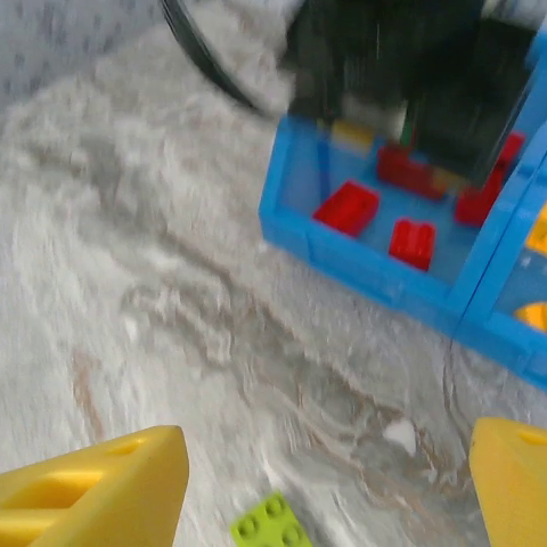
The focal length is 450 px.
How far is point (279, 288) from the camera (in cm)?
33.7
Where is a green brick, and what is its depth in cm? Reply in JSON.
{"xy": [269, 524], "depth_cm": 22.7}
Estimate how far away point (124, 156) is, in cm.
43.2
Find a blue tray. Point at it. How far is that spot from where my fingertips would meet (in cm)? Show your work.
Where the fingertips would meet: pixel (327, 442), depth ≈ 9.3 cm
Blue tray: pixel (310, 165), depth ≈ 32.1 cm
Forward = object depth − fingertip depth = 32.1 − 9.3 = 22.8 cm
Right of the fingertips ≈ -1.0 cm
Down from the fingertips ≈ -11.3 cm
Straight-line distance = √(forward² + right² + down²) = √(22.8² + (-1.0)² + (-11.3)²) = 25.5 cm
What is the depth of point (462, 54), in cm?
16.1
